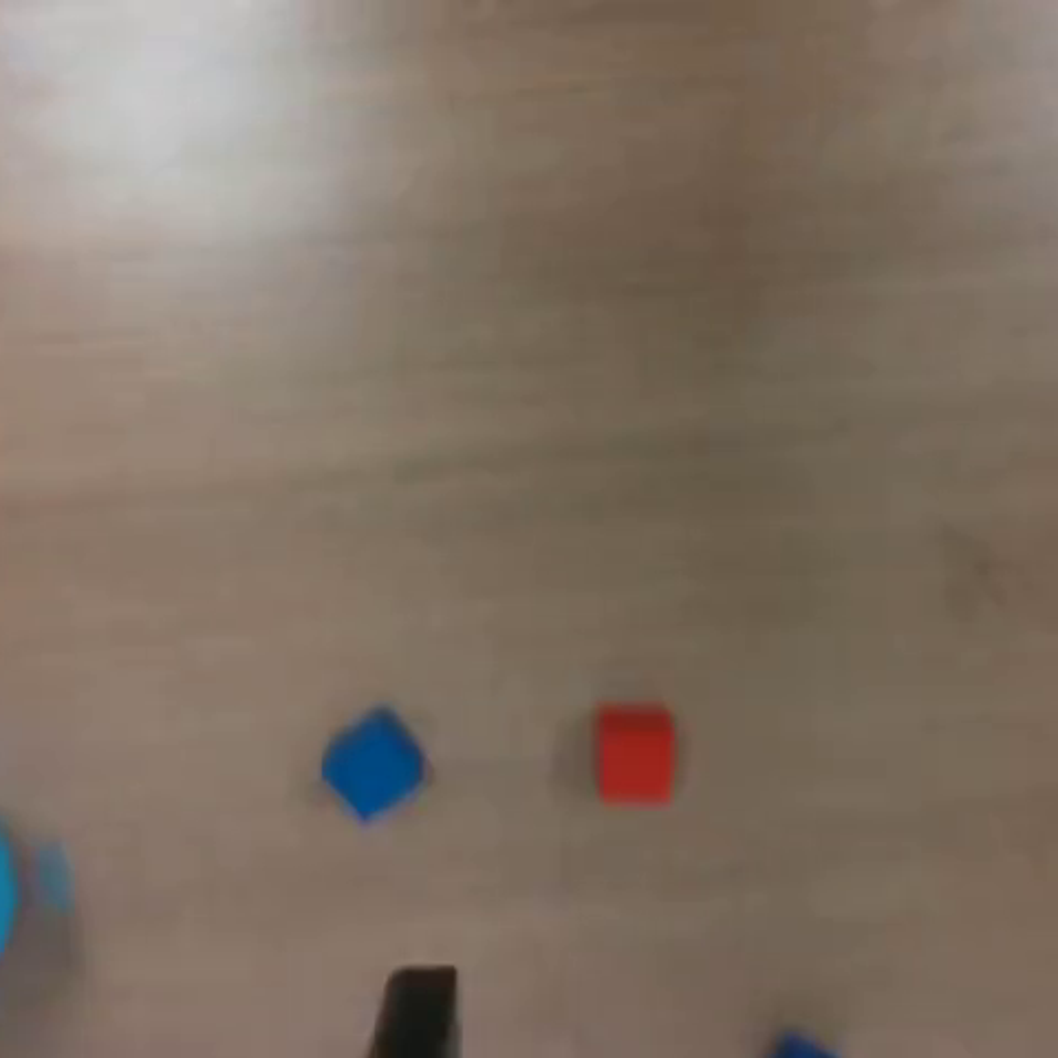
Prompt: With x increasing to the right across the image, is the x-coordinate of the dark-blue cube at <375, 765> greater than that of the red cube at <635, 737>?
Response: no

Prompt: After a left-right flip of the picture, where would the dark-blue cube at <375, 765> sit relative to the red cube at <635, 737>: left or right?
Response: right

